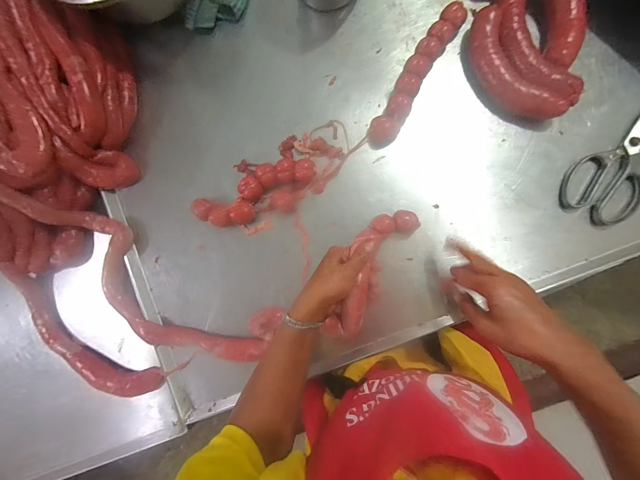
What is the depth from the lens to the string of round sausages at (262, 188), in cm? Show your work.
Edge pixels: (193, 212), (316, 172)
Real size across the line of sight ≈ 21.5 cm
Size in pixels = √((316 - 193)² + (212 - 172)²) = 129 px
Focal length ≈ 280 px
Distance from the camera = focal length × real size / size in pixels = 280 × 21.5 / 129 = 46.7 cm
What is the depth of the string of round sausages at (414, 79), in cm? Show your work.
Edge pixels: (459, 1), (372, 147)
Real size across the line of sight ≈ 26.9 cm
Size in pixels = √((459 - 372)² + (147 - 1)²) = 170 px
Distance from the camera = focal length × real size / size in pixels = 280 × 26.9 / 170 = 44.3 cm
